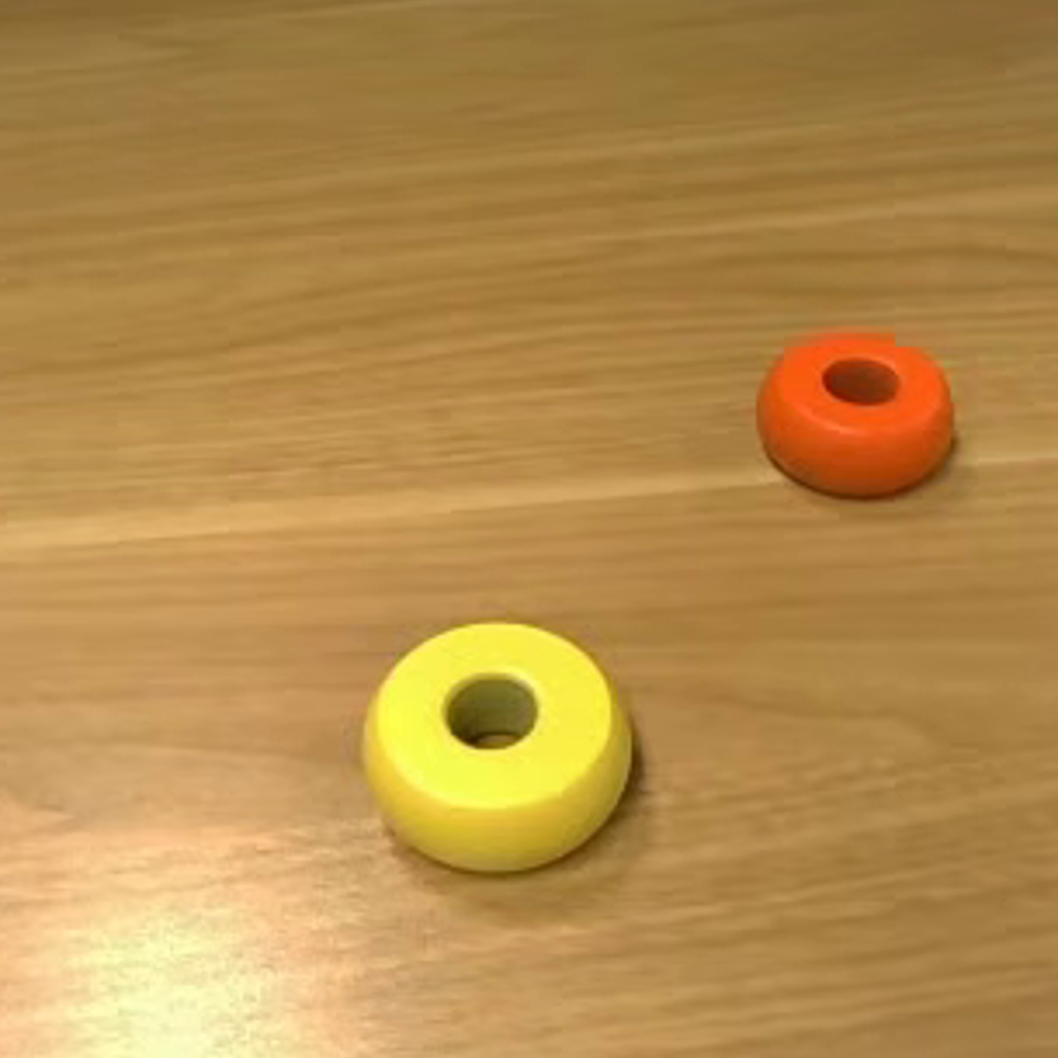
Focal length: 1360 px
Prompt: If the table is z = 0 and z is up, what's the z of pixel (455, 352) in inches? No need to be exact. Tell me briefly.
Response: Its height is 0 inches.

